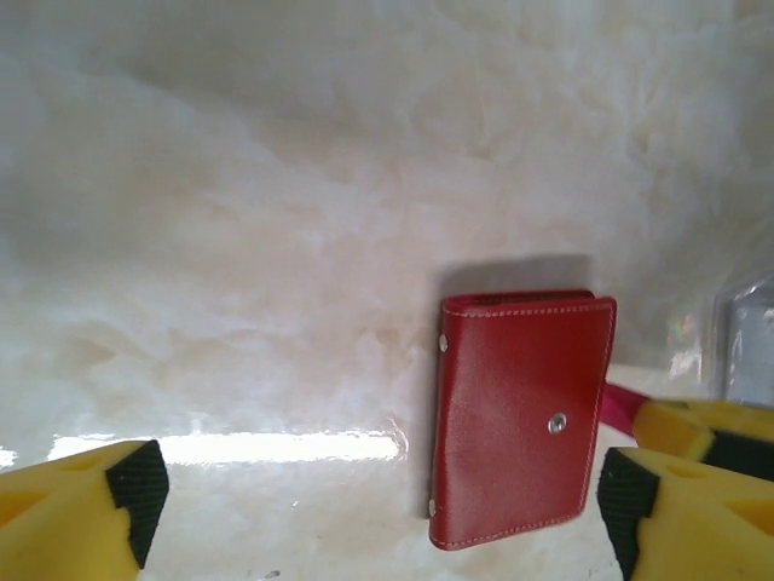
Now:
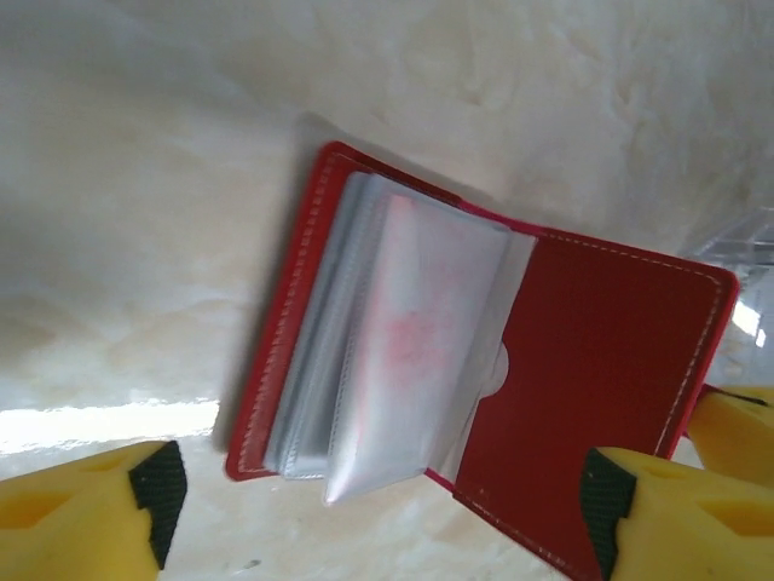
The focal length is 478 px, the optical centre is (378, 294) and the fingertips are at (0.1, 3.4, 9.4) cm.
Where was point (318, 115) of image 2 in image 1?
[338, 170]
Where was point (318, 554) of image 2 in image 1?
[335, 572]
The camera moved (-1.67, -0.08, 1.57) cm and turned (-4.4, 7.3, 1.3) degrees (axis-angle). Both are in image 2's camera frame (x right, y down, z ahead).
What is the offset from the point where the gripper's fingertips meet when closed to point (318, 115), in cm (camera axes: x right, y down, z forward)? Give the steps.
Same point in image 1: (338, 170)
Lens distortion: small
Without the rotation = (338, 170) rotated by (4.4, -7.3, -1.3) degrees = (271, 129)
Shift in x = 271 − 318 = -47 px
Pixels from centre = 271 − 378 = -107 px
Depth = (focal length × move right − pixels from centre × move ahead) / shift = (478 × (-1.67) − (-107) × 1.57) / (-47) = (-798.26 − (-167.99)) / (-47) = -630.27 / (-47) = 13.4 cm
Right of the camera = (x − centre x) × depth / focal length = (318 − 378) × 13.4 / 478 = -1.7 cm
Down from the camera = (y − centre y) × depth / focal length = (115 − 294) × 13.4 / 478 = -5.0 cm
From the fingertips = (right, down, depth) − fingertips = (-1.7, -5.0, 13.4) − (0.1, 3.4, 9.4) = (-1.8, -8.4, 4.0) cm
Is that point where the fingertips would close? no
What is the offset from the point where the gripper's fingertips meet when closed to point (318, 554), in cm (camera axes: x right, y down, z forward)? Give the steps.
Same point in image 1: (335, 572)
Lens distortion: small
Without the rotation = (335, 572) rotated by (4.4, -7.3, -1.3) degrees = (281, 531)
Shift in x = 281 − 318 = -37 px
Pixels from centre = 281 − 378 = -97 px
Depth = (focal length × move right − pixels from centre × move ahead) / shift = (478 × (-1.67) − (-97) × 1.57) / (-37) = (-798.26 − (-152.29)) / (-37) = -645.97 / (-37) = 17.5 cm
Right of the camera = (x − centre x) × depth / focal length = (318 − 378) × 17.5 / 478 = -2.2 cm
Down from the camera = (y − centre y) × depth / focal length = (554 − 294) × 17.5 / 478 = 9.5 cm
From the fingertips = (right, down, depth) − fingertips = (-2.2, 9.5, 17.5) − (0.1, 3.4, 9.4) = (-2.3, 6.1, 8.1) cm
Is that point where the fingertips would close? no
